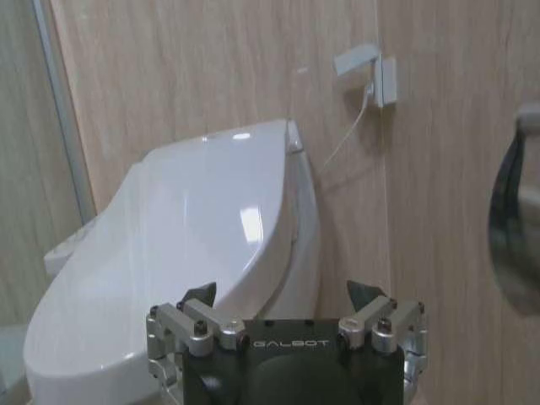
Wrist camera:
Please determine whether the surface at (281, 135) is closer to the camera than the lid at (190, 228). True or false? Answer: False.
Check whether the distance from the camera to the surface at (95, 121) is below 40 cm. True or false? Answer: False.
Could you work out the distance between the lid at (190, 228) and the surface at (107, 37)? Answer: Around 819 mm.
